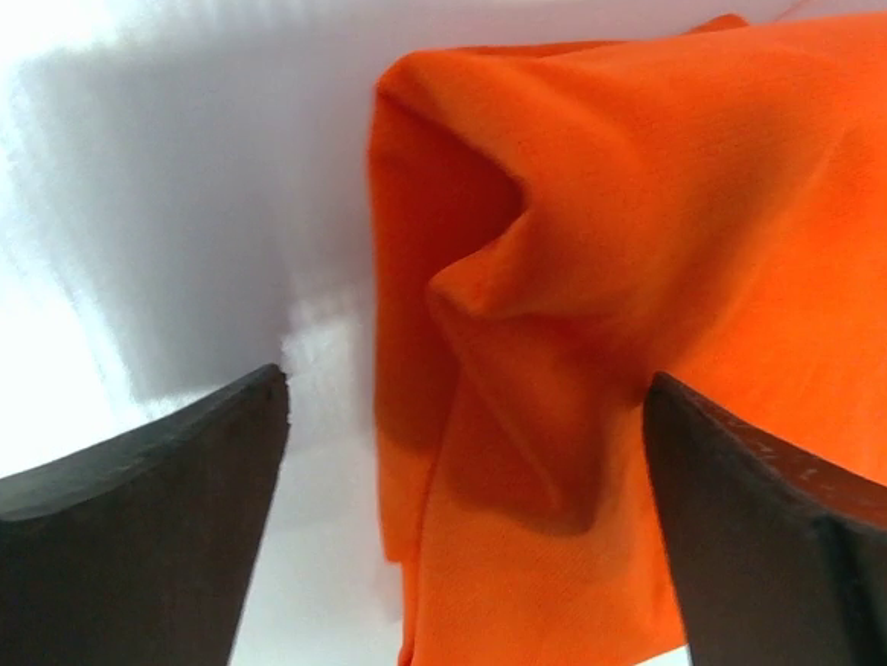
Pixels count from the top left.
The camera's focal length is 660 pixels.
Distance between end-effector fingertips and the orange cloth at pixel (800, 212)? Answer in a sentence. The straight-line distance between the gripper tips and the orange cloth at pixel (800, 212) is 7.9 centimeters.
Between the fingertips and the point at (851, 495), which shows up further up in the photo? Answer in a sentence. The fingertips are further up in the photo.
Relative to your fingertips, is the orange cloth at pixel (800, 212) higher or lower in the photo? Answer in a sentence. The orange cloth at pixel (800, 212) is higher in the photo.
